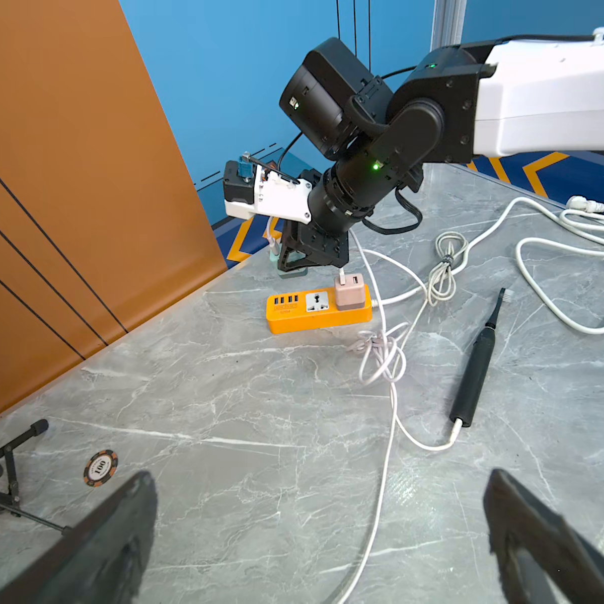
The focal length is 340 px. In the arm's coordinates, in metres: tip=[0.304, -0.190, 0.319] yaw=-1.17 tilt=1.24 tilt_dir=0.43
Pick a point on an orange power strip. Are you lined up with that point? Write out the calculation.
Orange power strip: at (297, 311)
Spot straight below the gripper: (357, 598)
Gap right in the image ≈ -0.065 m
Gap up in the image ≈ 0.306 m
Image right, in the arm's axes = (cos(yaw), sin(yaw)) = (cos(-1.17), sin(-1.17)) = (0.390, -0.921)
Image up, in the arm's axes = (-sin(yaw), cos(yaw)) = (0.921, 0.390)
Move = gap right * image right + gap up * image up = -0.065 * (0.390, -0.921) + 0.306 * (0.921, 0.390) = (0.256, 0.179) m
Goal = tip + move = (0.304, -0.190) + (0.256, 0.179) = (0.560, -0.011) m
Length of the move = sqrt(0.256^2 + 0.179^2) = 0.312 m
Lined up (within 0.02 m)? 0.312 >= 0.02, so no
